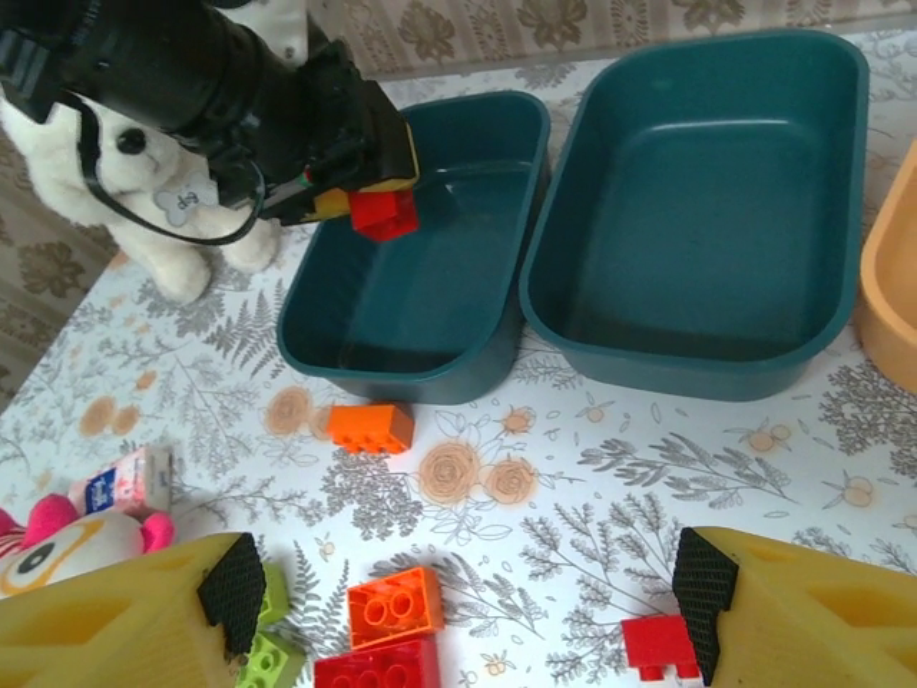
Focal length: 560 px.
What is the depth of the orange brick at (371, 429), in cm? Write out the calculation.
Physical size ~ 5.6 cm
Edges: (327, 429), (413, 429)
Apparent size = 413 - 327 = 86 px
Distance from the camera = focal length * physical size / apparent size = 560 * 5.6 / 86 = 36.5 cm
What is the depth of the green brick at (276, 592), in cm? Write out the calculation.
Physical size ~ 3.3 cm
Edges: (273, 622), (279, 567)
Apparent size = sqrt((279 - 273)**2 + (622 - 567)**2) = 55 px
Distance from the camera = focal length * physical size / apparent size = 560 * 3.3 / 55 = 33.6 cm
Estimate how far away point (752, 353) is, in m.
0.318
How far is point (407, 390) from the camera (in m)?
0.340
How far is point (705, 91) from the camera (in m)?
0.389
